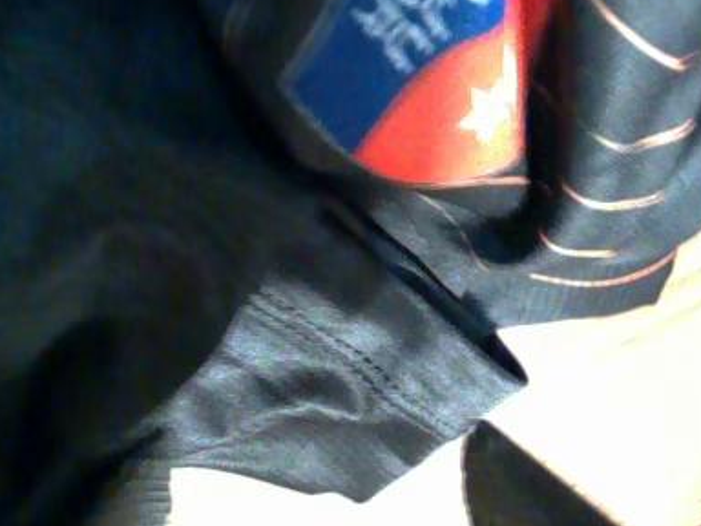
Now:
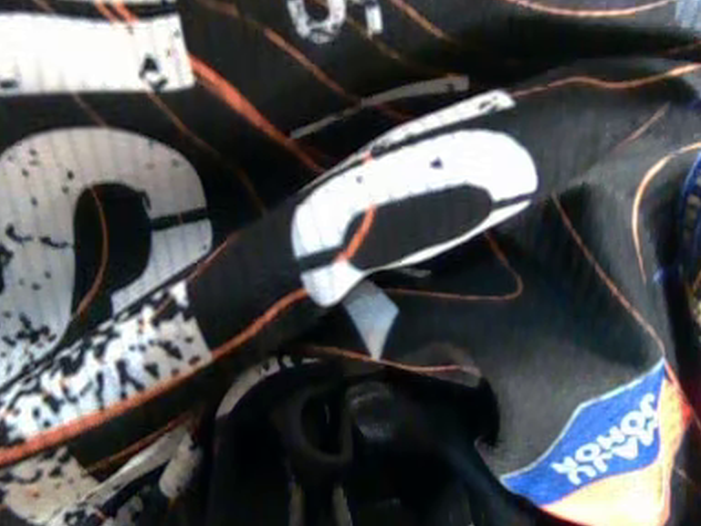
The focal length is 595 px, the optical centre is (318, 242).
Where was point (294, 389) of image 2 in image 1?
moved
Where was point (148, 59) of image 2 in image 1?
out of view
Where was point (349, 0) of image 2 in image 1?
out of view
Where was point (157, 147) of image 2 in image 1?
out of view
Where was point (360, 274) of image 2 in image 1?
out of view
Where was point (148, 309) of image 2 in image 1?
out of view
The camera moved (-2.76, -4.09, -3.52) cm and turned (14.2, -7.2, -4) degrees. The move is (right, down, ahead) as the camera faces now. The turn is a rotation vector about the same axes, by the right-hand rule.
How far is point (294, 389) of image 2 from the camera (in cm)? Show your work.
Match in image 1: it moved, so can't triangulate
Depth by eye ~ 8.2 cm
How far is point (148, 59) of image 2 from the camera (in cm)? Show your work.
Match in image 1: out of view, so can't triangulate
Depth by eye ~ 7.7 cm
